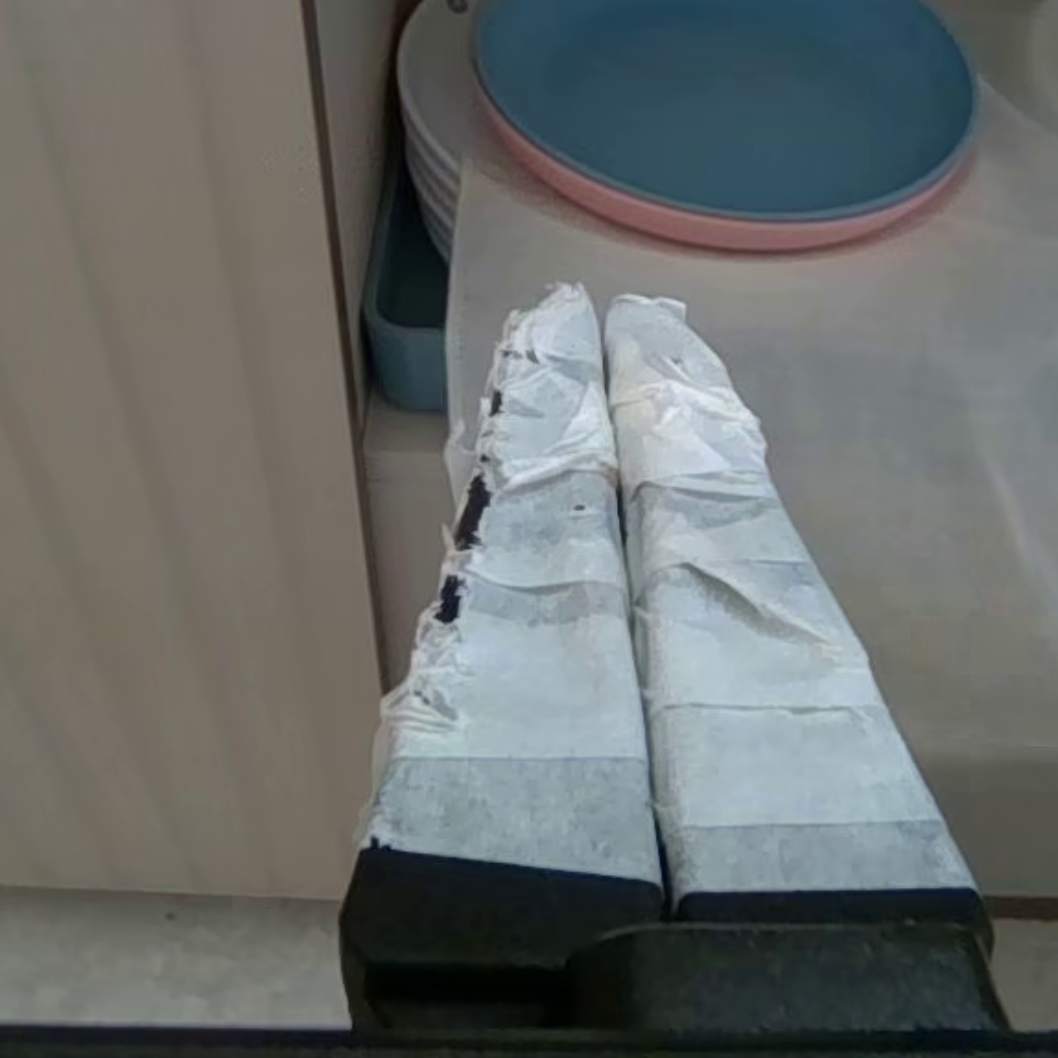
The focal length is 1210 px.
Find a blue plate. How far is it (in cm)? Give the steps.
Position in the image: (740, 78)
Edge pixels: (476, 22), (974, 115)
Size in the image = sqrt((974 - 476)^2 + (115 - 22)^2) = 507 px
True size ≈ 18.8 cm
Distance from the camera = focal length * true size / size in the image = 1210 * 18.8 / 507 = 44.9 cm
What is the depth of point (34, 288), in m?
0.348
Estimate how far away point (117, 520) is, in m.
0.422
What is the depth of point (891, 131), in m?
0.448
